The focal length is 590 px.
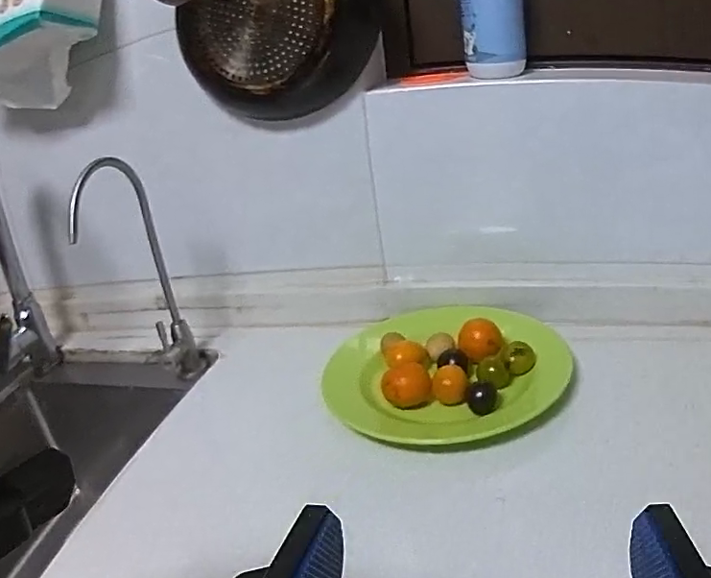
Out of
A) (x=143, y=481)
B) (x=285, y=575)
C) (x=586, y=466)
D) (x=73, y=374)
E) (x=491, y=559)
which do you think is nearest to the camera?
(x=285, y=575)

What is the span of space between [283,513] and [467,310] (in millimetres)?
288

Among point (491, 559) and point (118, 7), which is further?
point (118, 7)

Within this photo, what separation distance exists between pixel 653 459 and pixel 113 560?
0.404 metres

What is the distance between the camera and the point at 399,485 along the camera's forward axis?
0.404 meters

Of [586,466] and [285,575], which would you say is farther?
[586,466]

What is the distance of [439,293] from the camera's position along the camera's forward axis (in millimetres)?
608

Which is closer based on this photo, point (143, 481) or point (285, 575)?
point (285, 575)

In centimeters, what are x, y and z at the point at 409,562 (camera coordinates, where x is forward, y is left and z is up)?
(33.5, -2.8, -16.6)

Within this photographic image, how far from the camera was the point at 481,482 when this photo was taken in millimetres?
388

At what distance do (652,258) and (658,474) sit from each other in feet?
0.827

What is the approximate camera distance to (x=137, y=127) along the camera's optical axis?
65.6cm

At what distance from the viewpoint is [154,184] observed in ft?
2.243

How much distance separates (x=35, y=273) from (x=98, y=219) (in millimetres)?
187

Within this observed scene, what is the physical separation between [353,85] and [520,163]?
179 mm

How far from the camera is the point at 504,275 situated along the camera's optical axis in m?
0.589

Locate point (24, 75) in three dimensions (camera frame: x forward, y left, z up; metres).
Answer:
(0.606, 0.413, 0.262)

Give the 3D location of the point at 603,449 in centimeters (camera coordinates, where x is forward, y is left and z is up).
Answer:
(39.2, -17.8, -11.7)

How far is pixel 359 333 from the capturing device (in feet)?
1.907

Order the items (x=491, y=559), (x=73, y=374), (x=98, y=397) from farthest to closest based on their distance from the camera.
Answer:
(x=73, y=374) → (x=98, y=397) → (x=491, y=559)

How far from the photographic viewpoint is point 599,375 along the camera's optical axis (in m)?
0.479

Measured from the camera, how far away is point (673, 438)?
385mm

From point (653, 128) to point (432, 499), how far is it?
0.380 meters
